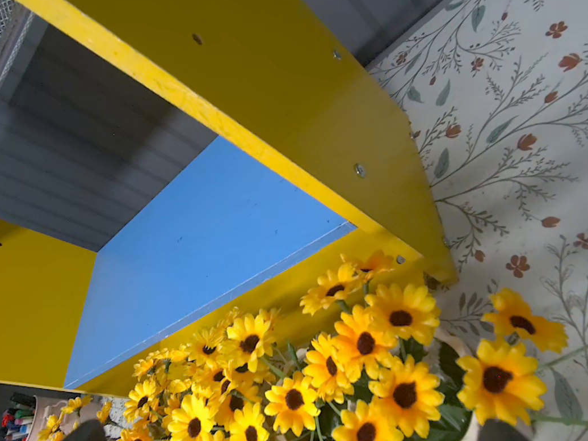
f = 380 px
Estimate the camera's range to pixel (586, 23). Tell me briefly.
Pixel (586, 23) sits about 13.0 in away.
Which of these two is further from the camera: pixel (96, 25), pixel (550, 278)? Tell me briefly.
Farther: pixel (550, 278)
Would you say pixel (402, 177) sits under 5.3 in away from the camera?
No
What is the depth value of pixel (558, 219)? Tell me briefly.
It's 11.4 in away.
